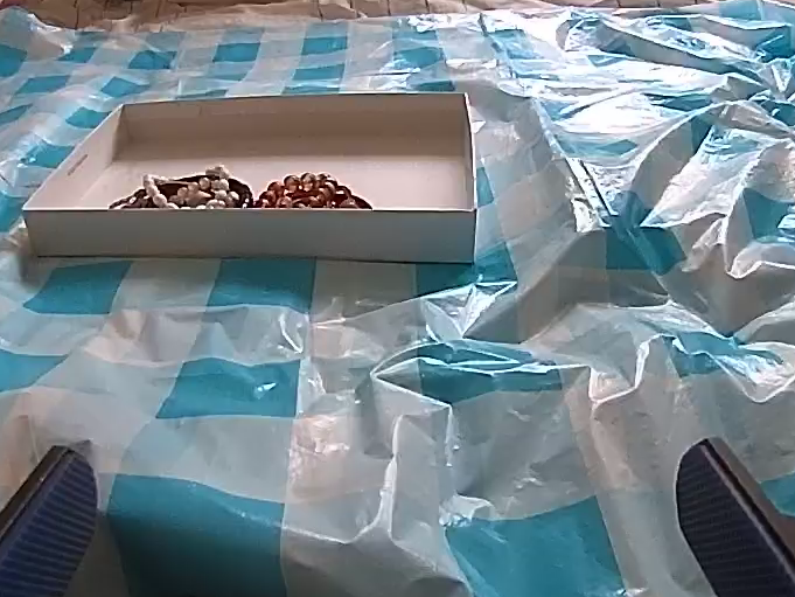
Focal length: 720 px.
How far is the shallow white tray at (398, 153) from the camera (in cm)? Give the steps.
True size ≈ 30.8 cm
Opposite edges: (49, 177), (473, 177)
Size in pixels = 473 − 49 = 424 px
Depth = focal length × true size / size in pixels = 720 × 30.8 / 424 = 52.3 cm
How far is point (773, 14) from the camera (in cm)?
76.3
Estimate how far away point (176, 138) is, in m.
0.577
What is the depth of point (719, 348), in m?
0.304
